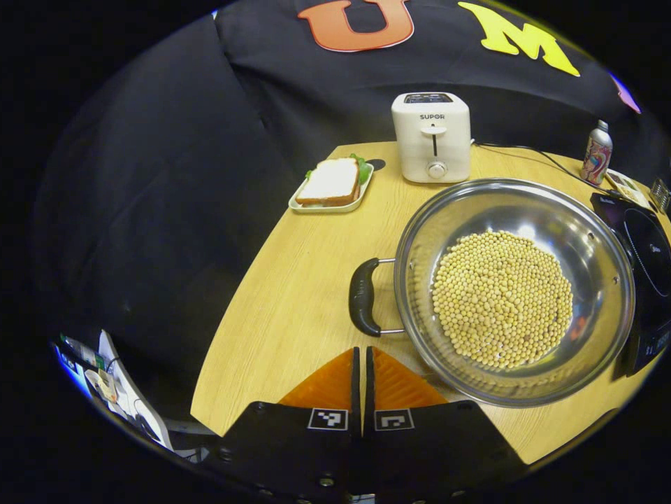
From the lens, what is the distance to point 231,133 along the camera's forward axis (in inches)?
20.65

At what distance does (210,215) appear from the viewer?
579 mm

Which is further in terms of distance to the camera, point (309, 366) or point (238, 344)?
point (238, 344)

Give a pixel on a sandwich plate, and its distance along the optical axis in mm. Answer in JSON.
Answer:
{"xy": [333, 184], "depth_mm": 376}

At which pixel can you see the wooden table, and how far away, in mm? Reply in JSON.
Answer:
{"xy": [281, 307], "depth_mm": 279}

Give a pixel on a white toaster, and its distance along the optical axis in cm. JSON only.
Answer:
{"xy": [431, 136], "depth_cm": 27.3}

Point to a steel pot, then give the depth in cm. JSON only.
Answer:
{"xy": [422, 230], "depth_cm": 20.9}

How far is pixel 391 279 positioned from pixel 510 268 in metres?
0.145

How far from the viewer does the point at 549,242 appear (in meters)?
0.181

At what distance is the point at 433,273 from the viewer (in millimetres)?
223

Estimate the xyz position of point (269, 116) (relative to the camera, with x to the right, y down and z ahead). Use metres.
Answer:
(-0.232, -0.485, 0.574)

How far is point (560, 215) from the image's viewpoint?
162mm

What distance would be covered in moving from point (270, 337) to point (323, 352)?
3.01 inches

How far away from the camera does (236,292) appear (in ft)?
1.068

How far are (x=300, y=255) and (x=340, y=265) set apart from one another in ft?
0.236

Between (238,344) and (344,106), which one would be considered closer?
(238,344)

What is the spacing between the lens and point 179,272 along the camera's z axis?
0.559m

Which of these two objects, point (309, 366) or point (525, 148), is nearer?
point (309, 366)

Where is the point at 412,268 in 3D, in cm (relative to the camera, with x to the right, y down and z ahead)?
(7.0, 1.7, 19.5)

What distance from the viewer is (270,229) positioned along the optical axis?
2.363 feet

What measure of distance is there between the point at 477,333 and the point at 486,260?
0.098 metres
